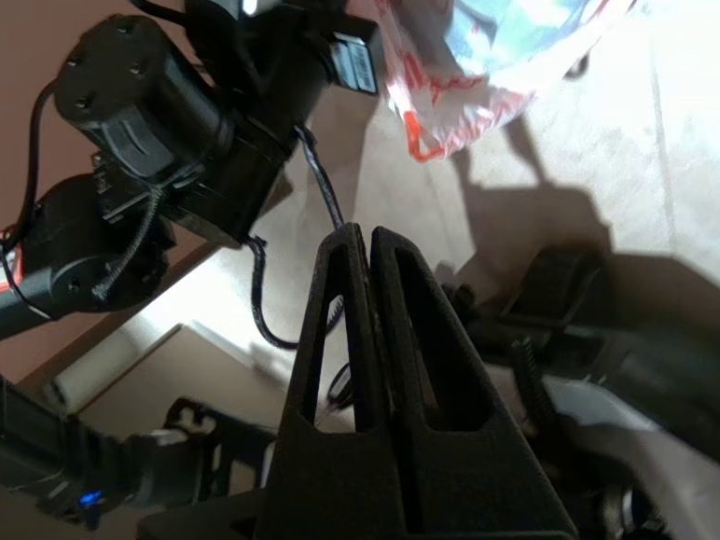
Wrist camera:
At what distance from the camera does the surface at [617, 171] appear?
Its depth is about 27.2 in.

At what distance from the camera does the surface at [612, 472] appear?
Its depth is about 23.9 in.

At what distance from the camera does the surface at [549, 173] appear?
Its depth is about 29.3 in.

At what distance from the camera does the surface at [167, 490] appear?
Its depth is about 27.4 in.

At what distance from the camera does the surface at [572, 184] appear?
Its depth is about 28.9 in.

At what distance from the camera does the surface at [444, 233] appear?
Its depth is about 35.9 in.

